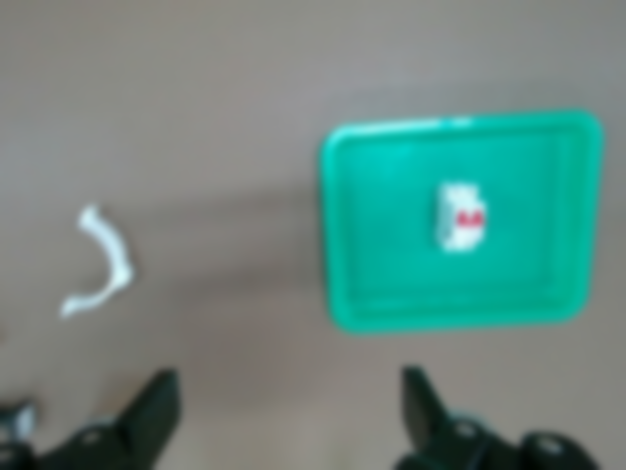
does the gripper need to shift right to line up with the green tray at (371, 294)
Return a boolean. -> True
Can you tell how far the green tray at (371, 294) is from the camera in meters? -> 0.517
